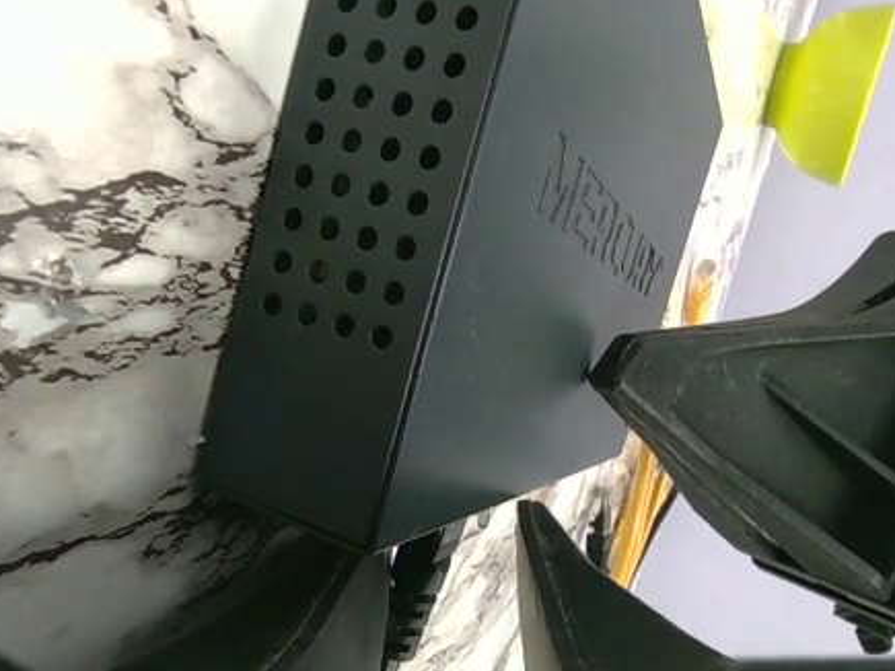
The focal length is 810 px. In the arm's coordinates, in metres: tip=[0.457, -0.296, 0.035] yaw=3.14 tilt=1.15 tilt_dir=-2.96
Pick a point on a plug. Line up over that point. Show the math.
Plug: pixel (414, 604)
Going straight down, the gripper lands at: (450, 518)
Gap right in the image ≈ -0.015 m
Gap up in the image ≈ -0.008 m
Image right, in the arm's axes = (cos(yaw), sin(yaw)) = (cos(3.14), sin(3.14)) = (-1.000, 0.002)
Image up, in the arm's axes = (-sin(yaw), cos(yaw)) = (-0.002, -1.000)
Move = gap right × image right + gap up × image up = -0.015 × (-1.000, 0.002) + (-0.008) × (-0.002, -1.000) = (0.015, 0.008) m
Goal = tip + move = (0.457, -0.296) + (0.015, 0.008) = (0.472, -0.288) m
Distance to move = √(0.015² + 0.008²) = 0.017 m
Lined up to begin with (within 0.02 m)? 0.017 < 0.02, so yes
